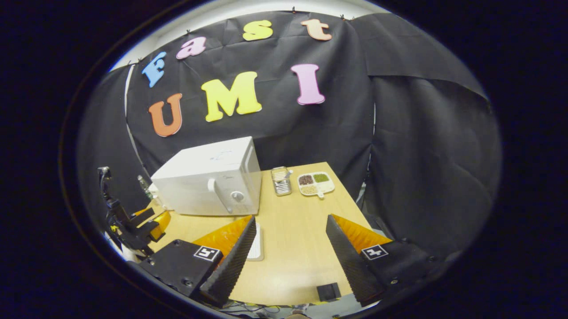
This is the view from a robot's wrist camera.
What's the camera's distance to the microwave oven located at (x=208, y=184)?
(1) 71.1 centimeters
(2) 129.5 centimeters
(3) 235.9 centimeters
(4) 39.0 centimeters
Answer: (4)
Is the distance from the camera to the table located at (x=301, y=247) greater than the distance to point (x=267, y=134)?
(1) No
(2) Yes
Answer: (1)
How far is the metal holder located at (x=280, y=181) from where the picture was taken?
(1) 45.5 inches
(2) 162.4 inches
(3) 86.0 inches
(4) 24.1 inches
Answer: (4)
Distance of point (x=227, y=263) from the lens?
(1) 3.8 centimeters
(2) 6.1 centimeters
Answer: (2)
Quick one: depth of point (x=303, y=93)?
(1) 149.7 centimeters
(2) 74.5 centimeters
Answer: (2)
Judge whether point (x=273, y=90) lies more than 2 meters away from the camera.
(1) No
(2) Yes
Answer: (1)
